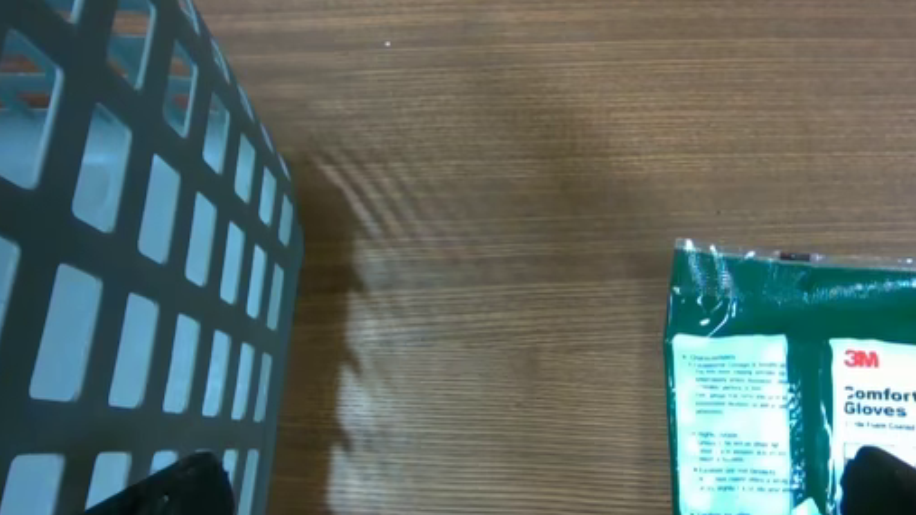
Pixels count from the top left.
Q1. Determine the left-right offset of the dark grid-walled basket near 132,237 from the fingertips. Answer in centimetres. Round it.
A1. Maybe 10 centimetres left.

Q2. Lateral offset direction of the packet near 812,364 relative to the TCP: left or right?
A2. It's right for the packet near 812,364.

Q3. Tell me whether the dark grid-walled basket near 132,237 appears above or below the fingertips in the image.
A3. The dark grid-walled basket near 132,237 appears above the fingertips in the image.

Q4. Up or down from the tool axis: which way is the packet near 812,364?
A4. Move the gripper down.

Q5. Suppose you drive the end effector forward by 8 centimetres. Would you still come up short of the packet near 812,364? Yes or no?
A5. yes

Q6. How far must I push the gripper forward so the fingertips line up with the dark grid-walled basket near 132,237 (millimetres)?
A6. 60 millimetres from the fingertips.

